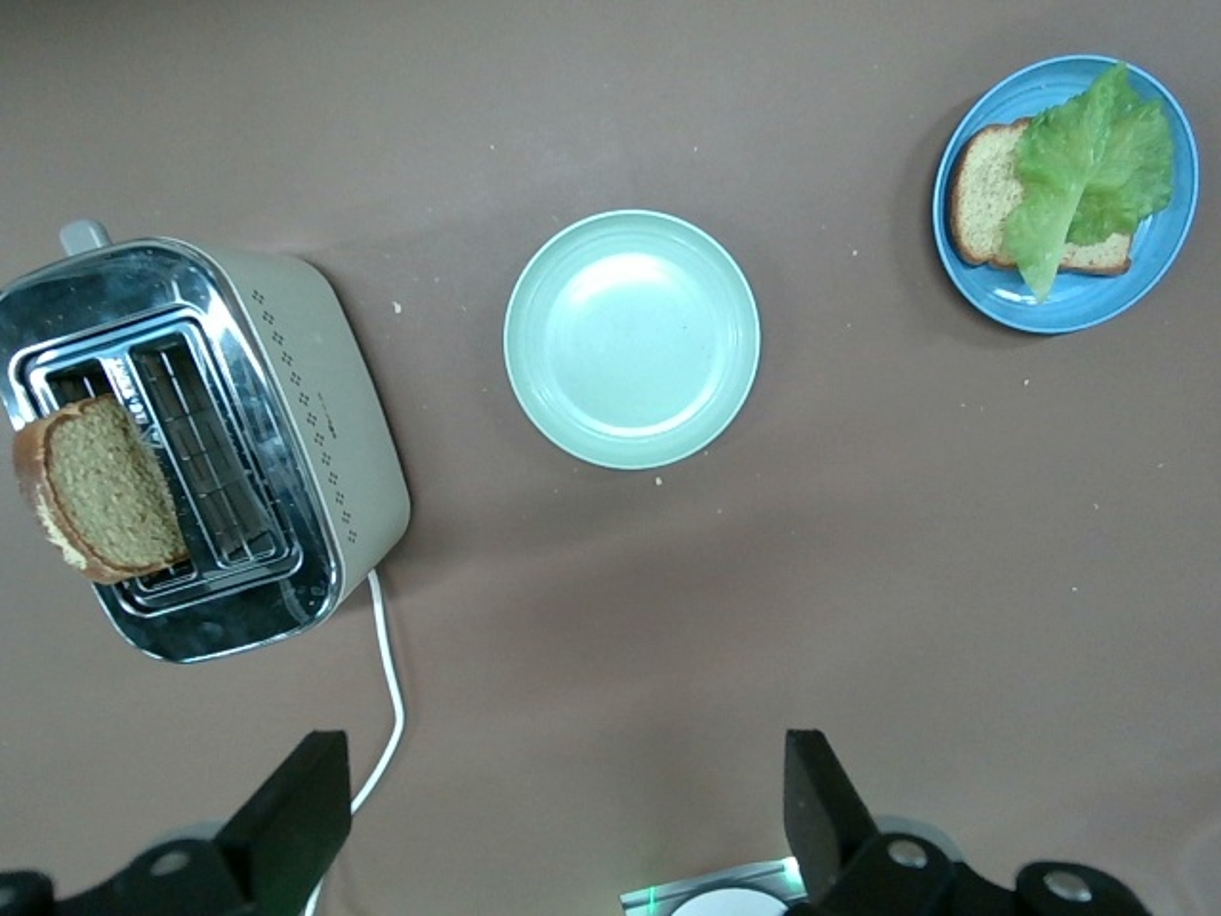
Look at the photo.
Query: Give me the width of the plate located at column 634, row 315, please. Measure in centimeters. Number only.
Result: 19.7
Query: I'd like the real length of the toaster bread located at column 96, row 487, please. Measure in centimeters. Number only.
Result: 10.0
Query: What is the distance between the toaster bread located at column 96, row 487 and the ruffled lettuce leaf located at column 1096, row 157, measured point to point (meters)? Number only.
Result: 0.684
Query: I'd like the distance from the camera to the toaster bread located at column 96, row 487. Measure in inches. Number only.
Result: 16.2
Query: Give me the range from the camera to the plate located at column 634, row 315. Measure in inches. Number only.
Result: 23.0
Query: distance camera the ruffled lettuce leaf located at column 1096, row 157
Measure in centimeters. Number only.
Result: 52.1
